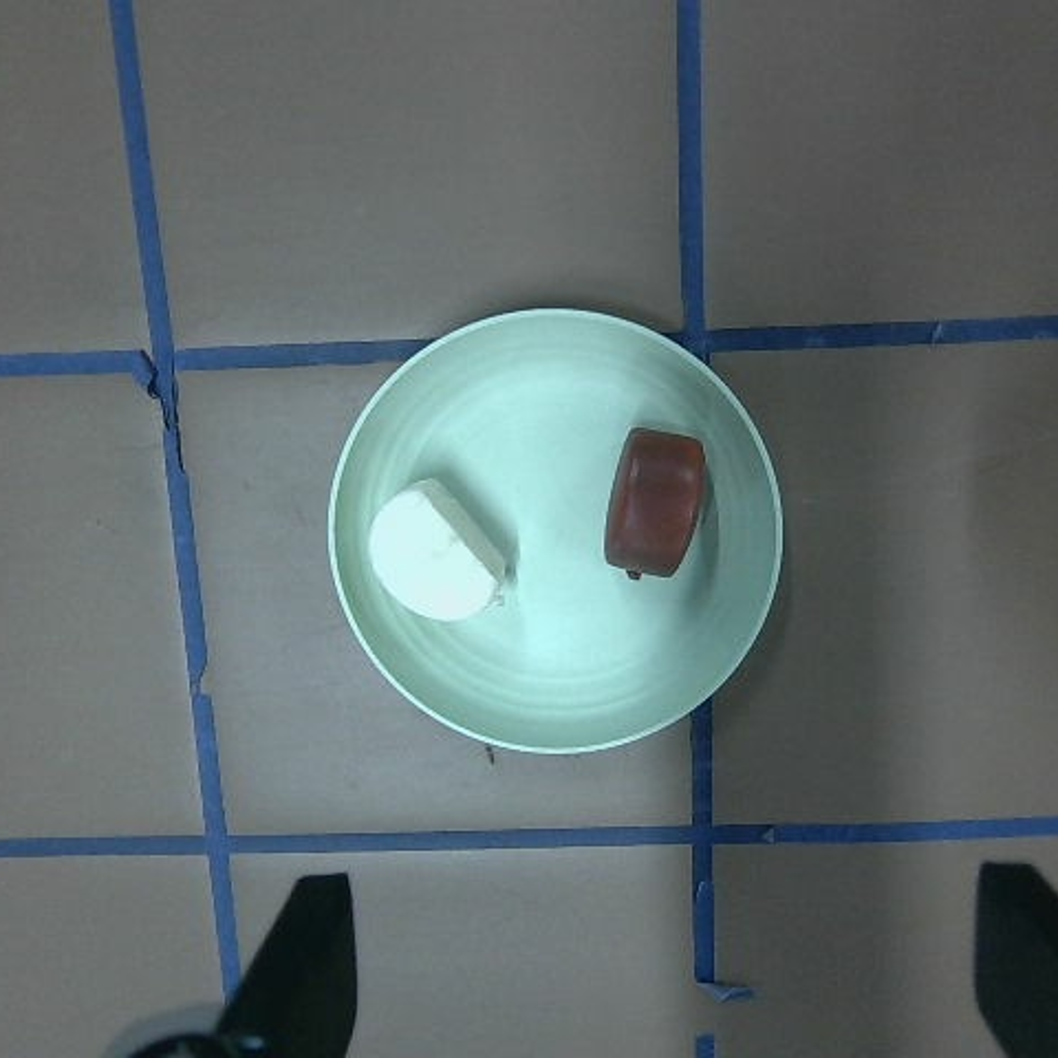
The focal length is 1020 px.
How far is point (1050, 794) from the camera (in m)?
0.492
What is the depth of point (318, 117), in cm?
44.0
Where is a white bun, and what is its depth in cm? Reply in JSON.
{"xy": [437, 554], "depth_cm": 43.6}
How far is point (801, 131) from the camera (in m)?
0.436
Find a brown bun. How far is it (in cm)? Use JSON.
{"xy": [655, 499], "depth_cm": 42.7}
